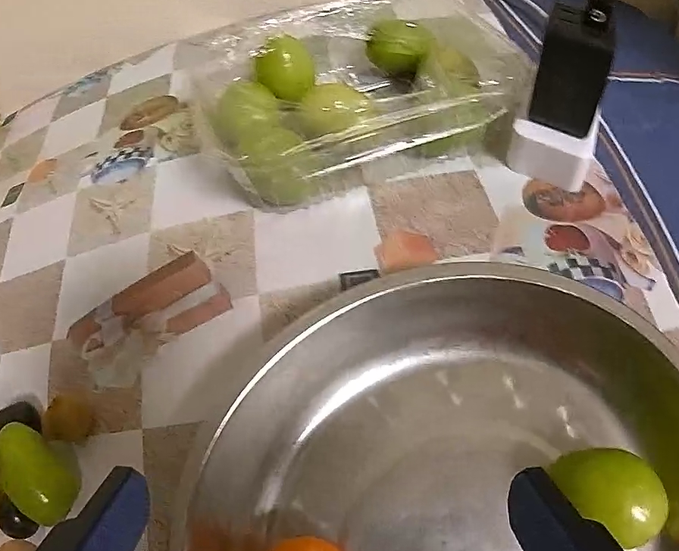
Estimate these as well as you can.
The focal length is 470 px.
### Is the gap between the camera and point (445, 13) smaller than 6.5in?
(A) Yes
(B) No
(B)

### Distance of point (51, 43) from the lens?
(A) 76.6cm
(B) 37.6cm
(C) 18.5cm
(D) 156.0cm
(B)

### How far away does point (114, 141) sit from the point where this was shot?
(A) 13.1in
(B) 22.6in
(A)

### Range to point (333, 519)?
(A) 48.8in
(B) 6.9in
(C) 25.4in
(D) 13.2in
(B)

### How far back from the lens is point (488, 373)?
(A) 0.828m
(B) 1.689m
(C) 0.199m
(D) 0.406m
(C)

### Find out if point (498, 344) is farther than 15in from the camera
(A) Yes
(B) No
(B)

